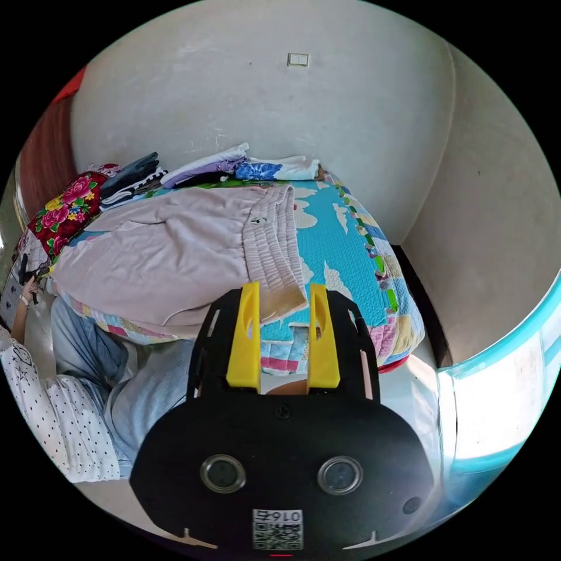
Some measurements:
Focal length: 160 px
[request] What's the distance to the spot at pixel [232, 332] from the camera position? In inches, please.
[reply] 3.1 in
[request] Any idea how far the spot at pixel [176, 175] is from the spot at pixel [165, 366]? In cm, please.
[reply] 85.6 cm
